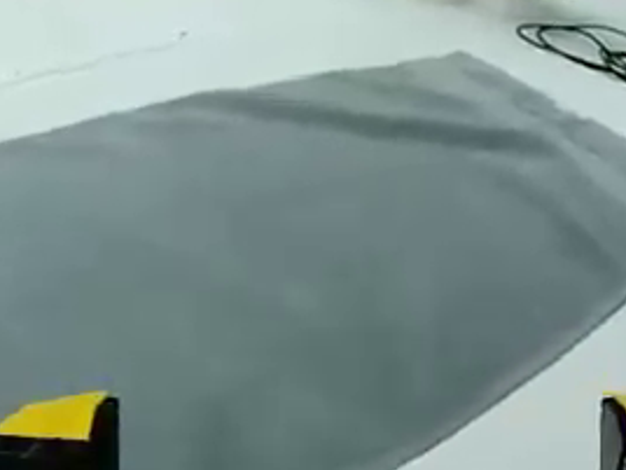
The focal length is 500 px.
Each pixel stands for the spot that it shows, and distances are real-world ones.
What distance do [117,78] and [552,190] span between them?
0.412 m

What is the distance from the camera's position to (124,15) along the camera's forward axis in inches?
24.20

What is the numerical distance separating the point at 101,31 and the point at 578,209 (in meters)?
0.580

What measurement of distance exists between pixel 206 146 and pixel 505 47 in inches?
17.10

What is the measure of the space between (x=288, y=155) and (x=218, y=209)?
7.6 cm

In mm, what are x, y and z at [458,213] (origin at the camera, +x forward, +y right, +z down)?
(313, 95, -13)

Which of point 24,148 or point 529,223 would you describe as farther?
point 24,148

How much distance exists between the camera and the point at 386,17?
63.4cm

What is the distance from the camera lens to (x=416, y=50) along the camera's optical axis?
54.0cm

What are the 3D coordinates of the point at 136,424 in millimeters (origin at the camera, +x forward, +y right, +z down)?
(197, -78, 83)

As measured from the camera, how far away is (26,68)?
1.545 ft

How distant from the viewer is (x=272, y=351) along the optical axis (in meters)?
0.230

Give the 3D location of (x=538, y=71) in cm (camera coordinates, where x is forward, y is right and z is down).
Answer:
(52.8, 26.9, -19.5)

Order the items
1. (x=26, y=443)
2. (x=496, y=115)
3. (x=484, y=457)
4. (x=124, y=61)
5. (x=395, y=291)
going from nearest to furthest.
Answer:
(x=26, y=443), (x=484, y=457), (x=395, y=291), (x=496, y=115), (x=124, y=61)

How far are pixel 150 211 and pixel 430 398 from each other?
0.199 m

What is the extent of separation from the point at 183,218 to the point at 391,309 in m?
0.137

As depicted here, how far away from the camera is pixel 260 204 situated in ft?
1.027

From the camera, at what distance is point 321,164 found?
0.350m

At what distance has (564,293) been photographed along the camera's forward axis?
261 mm

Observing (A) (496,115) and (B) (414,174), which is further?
(A) (496,115)

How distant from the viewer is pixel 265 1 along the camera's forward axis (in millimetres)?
671

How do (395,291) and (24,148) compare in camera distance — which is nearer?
(395,291)

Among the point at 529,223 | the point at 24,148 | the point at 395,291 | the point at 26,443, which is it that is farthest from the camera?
the point at 24,148
